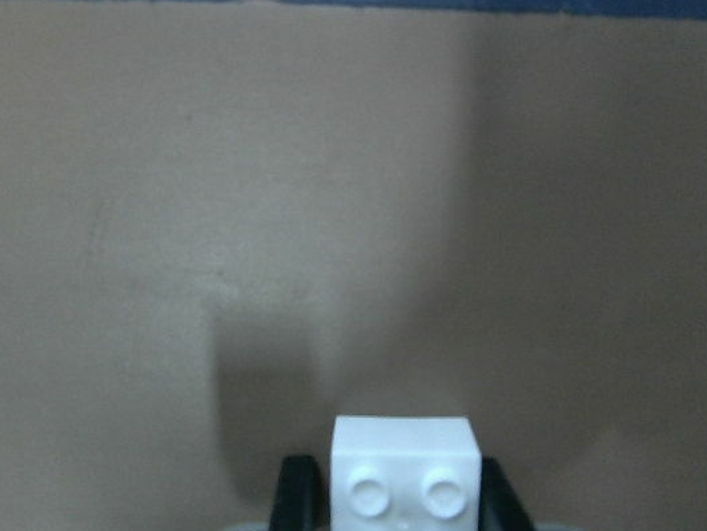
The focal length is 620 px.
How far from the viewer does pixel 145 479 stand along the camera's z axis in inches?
6.45

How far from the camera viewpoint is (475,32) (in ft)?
0.467

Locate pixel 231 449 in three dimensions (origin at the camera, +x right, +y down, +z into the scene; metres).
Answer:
(-0.032, 0.048, 0.162)

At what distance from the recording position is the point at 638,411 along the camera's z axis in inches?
6.12

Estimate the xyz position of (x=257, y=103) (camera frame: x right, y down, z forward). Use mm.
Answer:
(-23, -39, 147)

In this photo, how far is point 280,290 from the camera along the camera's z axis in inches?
6.07

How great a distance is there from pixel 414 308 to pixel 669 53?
0.083 m

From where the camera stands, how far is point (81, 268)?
0.155m

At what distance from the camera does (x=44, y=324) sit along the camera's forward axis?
158 mm

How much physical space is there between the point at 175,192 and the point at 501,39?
0.086m

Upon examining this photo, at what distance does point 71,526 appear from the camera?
167mm

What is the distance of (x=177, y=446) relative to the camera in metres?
0.162

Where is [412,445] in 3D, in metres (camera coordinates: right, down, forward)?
(0.014, 0.042, 0.143)

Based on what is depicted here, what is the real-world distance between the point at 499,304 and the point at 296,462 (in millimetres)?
63

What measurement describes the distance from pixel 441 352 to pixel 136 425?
8.2cm

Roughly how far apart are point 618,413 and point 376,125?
0.094 metres

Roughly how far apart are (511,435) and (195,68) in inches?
4.73

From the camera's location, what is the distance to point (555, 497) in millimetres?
160
